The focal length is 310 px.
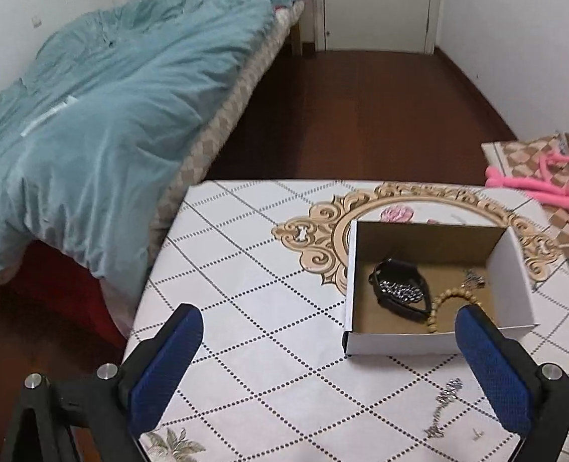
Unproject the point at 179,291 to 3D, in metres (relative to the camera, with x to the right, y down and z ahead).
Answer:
(-0.128, 0.073, 0.355)

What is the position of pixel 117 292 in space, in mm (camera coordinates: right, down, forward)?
(-219, 80, 353)

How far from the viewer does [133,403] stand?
0.065 metres

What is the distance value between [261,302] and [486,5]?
1770 millimetres

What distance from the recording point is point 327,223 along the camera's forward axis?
395mm

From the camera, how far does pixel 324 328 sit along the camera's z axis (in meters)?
0.306

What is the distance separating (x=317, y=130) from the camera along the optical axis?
1.319 m

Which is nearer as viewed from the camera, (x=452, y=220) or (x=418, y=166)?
(x=452, y=220)

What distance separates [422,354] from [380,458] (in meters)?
0.113

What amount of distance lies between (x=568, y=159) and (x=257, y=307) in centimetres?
96.1

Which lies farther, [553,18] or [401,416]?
[553,18]

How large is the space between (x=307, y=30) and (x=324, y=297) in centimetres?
224.1

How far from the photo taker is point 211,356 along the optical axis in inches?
11.82

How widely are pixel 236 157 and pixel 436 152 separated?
33.04 inches

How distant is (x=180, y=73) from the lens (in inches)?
20.08

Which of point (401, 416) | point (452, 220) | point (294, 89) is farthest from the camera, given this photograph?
point (294, 89)

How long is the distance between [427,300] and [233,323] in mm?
208

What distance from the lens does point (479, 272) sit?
312 millimetres

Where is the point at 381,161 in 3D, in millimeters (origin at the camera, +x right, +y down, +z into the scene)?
(374, -272, 1140)

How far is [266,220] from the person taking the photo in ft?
1.346

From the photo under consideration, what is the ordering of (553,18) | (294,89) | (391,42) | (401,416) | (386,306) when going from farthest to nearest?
(391,42), (294,89), (553,18), (386,306), (401,416)

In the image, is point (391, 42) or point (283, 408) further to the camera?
point (391, 42)

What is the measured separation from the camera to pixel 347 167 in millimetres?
1135
